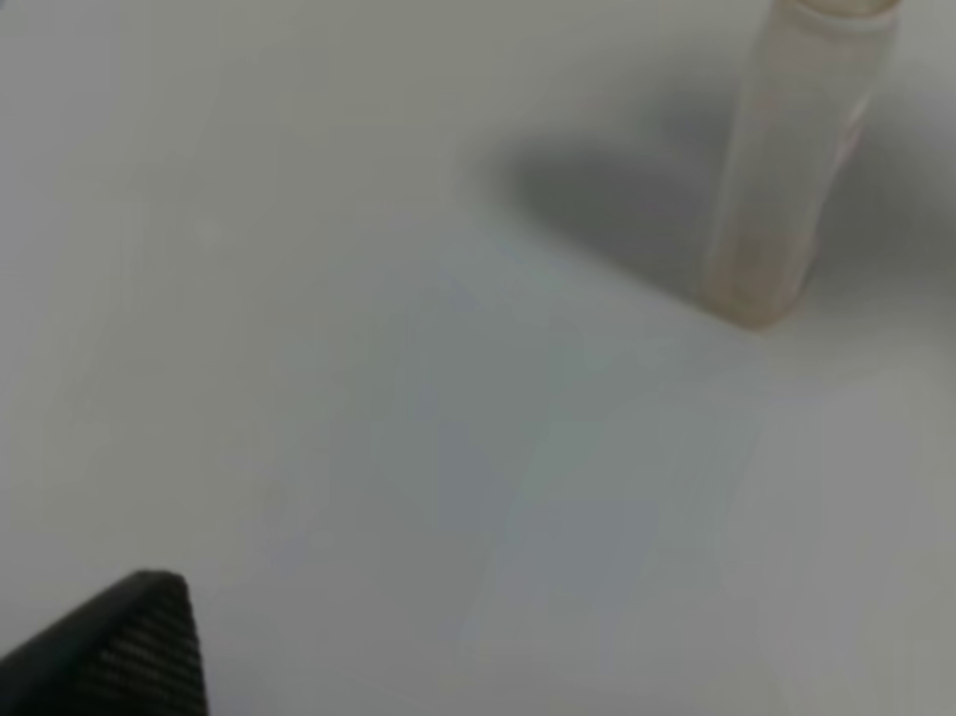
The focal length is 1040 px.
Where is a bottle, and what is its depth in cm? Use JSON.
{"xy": [828, 35], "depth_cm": 34.3}
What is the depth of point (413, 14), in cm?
59.2
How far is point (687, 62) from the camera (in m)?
0.586
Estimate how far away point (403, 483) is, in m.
0.408
